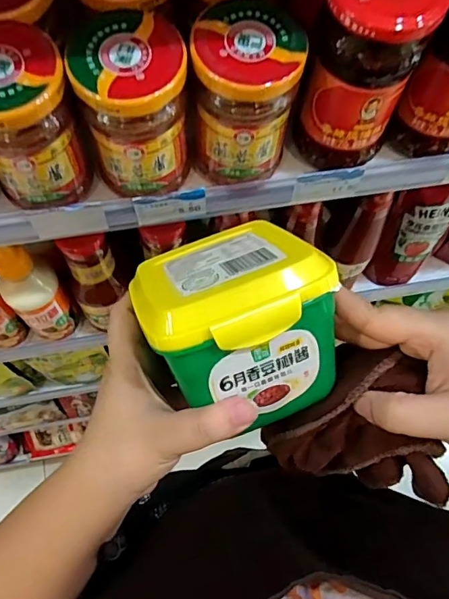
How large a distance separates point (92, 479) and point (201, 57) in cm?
23.8

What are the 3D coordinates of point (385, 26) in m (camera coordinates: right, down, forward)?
(0.085, -0.140, 0.283)

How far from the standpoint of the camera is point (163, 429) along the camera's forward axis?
0.226 m

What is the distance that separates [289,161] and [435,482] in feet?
0.813

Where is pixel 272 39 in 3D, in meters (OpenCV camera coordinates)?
(0.026, -0.139, 0.292)

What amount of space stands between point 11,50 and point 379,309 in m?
0.239

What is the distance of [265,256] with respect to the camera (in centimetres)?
23.9

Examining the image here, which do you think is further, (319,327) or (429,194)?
(429,194)

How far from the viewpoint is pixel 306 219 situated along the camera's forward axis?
0.427 meters

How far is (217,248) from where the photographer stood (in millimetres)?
266

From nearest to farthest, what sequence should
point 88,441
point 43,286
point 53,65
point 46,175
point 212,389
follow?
1. point 212,389
2. point 88,441
3. point 53,65
4. point 46,175
5. point 43,286

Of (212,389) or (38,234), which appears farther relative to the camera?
(38,234)

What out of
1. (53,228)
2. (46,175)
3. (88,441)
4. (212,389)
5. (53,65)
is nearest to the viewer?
(212,389)

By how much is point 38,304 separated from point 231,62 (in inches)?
11.23

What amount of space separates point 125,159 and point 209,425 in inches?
7.07

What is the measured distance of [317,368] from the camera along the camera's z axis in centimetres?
24.0

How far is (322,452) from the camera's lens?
268 millimetres

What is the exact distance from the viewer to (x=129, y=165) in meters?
0.316

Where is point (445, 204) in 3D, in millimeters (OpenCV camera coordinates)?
(211, -85, 478)

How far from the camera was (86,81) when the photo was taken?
0.902ft

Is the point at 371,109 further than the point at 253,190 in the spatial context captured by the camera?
No

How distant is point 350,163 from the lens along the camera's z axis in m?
0.354

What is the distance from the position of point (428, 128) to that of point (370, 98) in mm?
67
